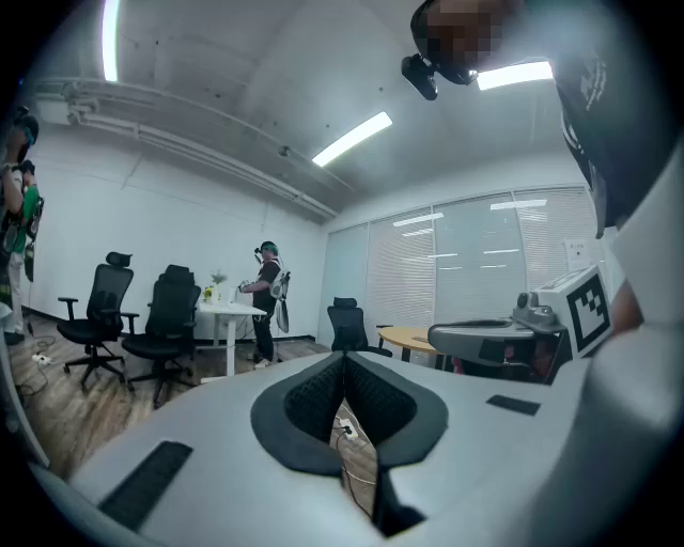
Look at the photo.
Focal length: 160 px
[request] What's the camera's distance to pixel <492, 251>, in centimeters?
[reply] approx. 148.8 centimeters
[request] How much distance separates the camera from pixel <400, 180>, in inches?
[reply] approx. 99.7 inches
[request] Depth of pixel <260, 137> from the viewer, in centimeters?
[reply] approx. 200.6 centimeters
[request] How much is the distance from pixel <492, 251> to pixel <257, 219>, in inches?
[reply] approx. 142.9 inches
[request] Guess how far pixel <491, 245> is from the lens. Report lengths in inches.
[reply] approx. 59.2 inches
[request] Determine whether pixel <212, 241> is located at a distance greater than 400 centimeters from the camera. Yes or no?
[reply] no
